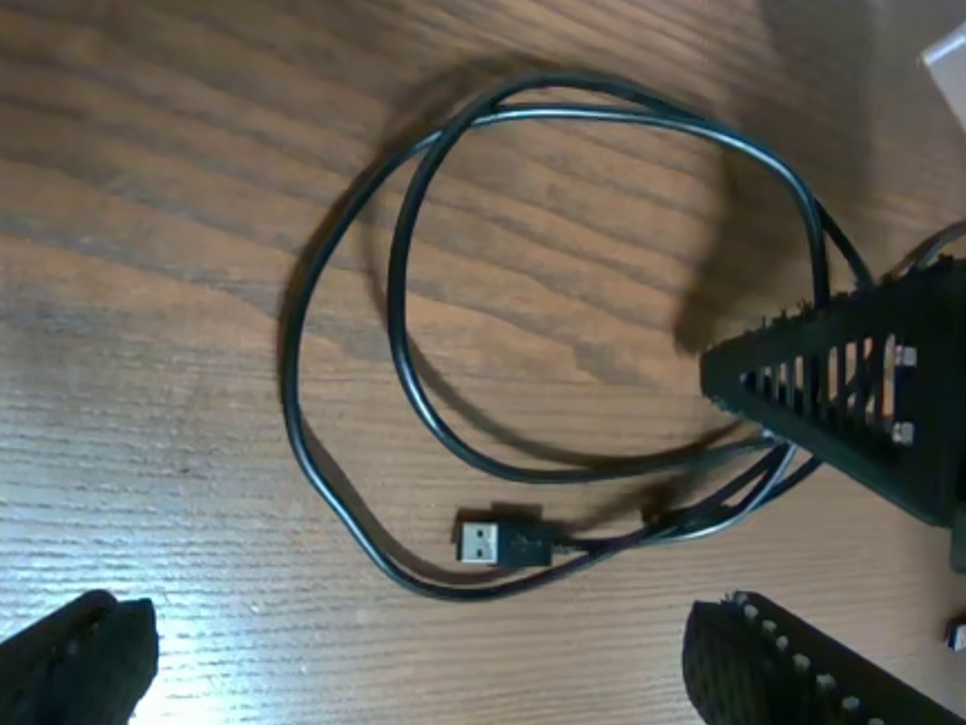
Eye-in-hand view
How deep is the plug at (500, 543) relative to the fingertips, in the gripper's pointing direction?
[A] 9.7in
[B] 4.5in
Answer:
[B]
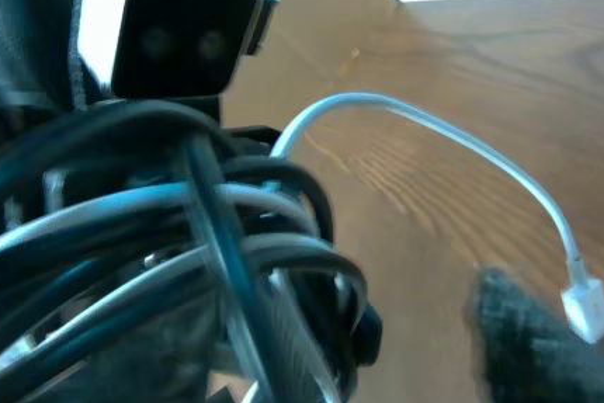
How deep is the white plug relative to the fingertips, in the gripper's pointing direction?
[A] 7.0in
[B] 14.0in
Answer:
[A]
